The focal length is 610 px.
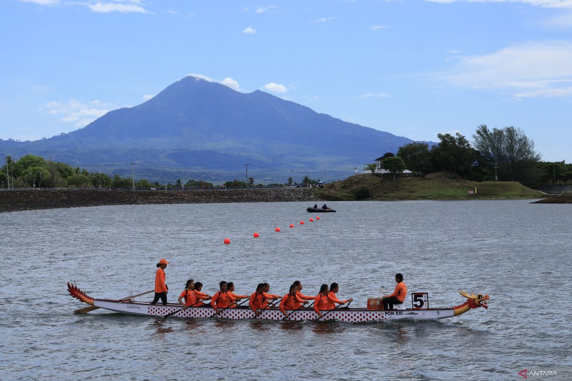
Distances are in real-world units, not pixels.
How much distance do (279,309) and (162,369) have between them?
9.11 metres

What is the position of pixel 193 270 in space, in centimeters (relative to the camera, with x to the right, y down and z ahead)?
(-816, 706, 5391)

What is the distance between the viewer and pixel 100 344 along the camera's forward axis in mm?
30125

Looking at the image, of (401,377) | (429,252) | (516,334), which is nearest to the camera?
(401,377)

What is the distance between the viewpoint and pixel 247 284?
45531 mm

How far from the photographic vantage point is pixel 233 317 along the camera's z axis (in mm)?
34562

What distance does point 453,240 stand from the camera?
7975cm

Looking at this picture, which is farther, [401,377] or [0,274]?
[0,274]

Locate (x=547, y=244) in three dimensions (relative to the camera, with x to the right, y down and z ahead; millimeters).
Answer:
(31664, 6483, 73688)

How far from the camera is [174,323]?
34.0 metres

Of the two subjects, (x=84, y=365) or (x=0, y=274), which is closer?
(x=84, y=365)

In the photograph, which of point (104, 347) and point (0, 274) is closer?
point (104, 347)

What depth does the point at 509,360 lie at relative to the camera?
26.8m

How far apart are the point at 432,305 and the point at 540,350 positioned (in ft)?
32.5

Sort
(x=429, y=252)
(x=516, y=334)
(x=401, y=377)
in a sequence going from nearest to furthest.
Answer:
(x=401, y=377) → (x=516, y=334) → (x=429, y=252)

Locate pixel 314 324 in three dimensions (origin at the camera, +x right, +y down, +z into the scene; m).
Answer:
(1.55, 7.33, 33.41)

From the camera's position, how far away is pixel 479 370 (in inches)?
1011

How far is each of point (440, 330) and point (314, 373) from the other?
30.8 feet

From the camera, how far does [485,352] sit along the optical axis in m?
28.0

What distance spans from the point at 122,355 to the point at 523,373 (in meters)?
17.6

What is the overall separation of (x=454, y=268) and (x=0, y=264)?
1675 inches

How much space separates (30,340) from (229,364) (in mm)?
11129

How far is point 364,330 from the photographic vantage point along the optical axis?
3203cm
